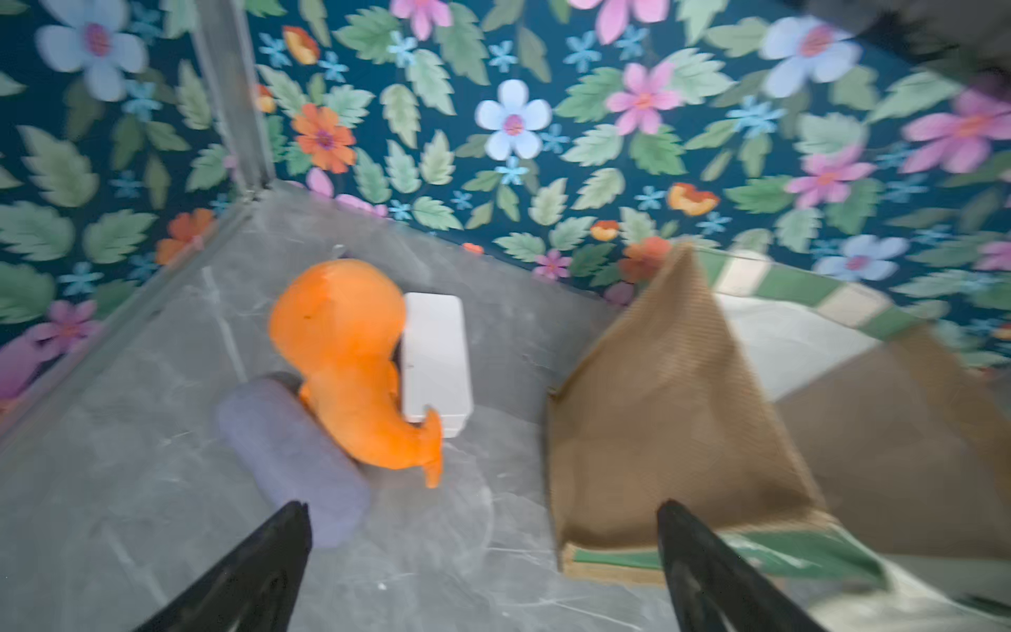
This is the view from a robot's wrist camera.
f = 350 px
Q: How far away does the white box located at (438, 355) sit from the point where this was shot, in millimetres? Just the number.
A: 365
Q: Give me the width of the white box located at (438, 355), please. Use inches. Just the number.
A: 2.7
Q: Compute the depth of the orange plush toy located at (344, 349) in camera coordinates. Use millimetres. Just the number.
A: 315
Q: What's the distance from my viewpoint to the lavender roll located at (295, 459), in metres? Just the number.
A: 0.289
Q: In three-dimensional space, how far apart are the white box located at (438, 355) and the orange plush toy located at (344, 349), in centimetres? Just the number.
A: 9.2
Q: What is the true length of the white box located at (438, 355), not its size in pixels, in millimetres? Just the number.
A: 129
